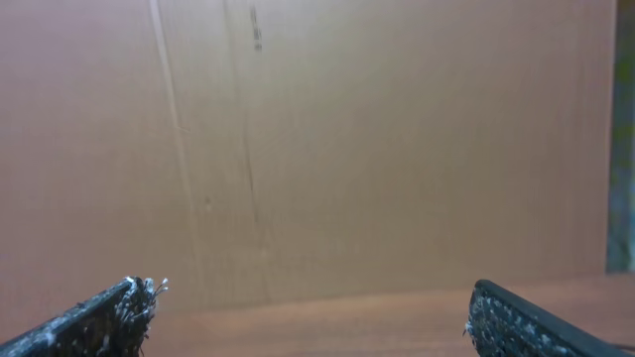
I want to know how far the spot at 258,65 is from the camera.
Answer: about 60.5 centimeters
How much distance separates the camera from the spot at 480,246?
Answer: about 62.9 centimeters
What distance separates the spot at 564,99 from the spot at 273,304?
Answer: about 68.3 centimeters
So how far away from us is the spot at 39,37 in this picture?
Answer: about 62.6 centimeters
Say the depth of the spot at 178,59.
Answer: about 61.4 centimeters
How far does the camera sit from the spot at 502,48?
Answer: about 56.8 centimeters
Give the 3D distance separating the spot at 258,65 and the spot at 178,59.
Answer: about 15.7 centimeters
